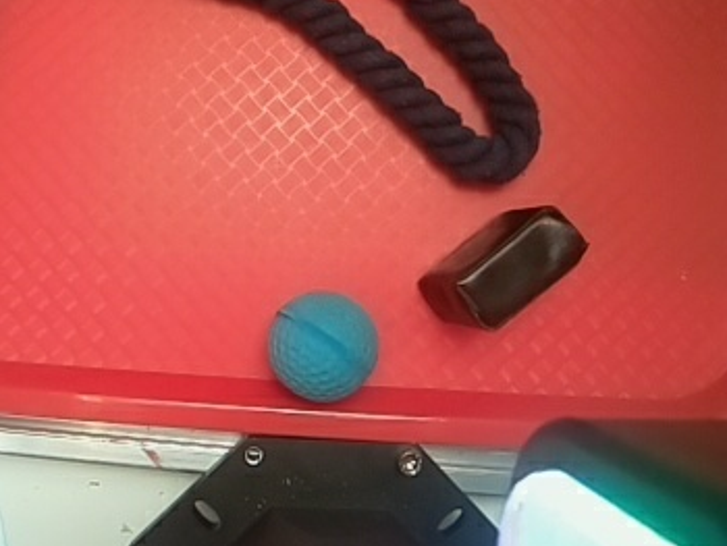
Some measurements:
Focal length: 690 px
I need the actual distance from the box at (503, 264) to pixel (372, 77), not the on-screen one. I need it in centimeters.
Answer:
around 9.2cm
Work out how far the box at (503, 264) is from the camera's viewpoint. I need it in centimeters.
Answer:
around 25.2cm
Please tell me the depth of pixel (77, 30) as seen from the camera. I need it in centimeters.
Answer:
around 26.9cm
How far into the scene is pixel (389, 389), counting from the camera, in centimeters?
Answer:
around 28.2cm
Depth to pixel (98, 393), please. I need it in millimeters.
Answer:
around 256mm
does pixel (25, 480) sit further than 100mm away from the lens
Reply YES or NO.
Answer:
YES
